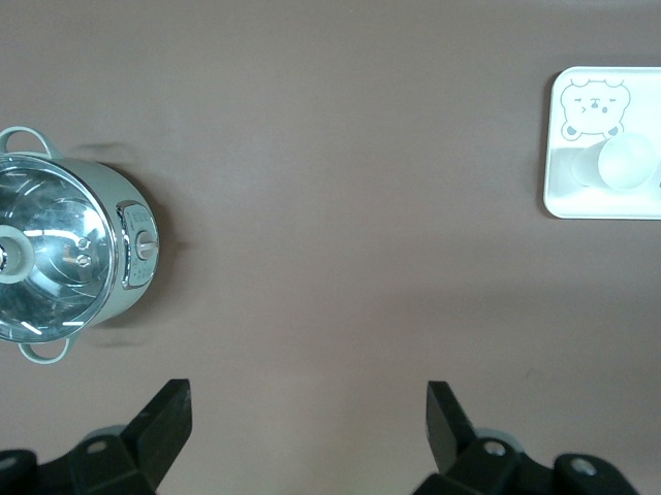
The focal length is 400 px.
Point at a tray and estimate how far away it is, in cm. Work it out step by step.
Position in the image: (578, 201)
Endpoints: (601, 218), (603, 67)
Size in the image = sqrt((603 - 601)**2 + (218 - 67)**2) = 151 px
True size ~ 22.1 cm
Distance from the camera = focal length * true size / size in the image = 400 * 22.1 / 151 = 58.5 cm
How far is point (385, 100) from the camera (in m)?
0.600
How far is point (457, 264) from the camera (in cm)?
62.9
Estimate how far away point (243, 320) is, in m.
0.648
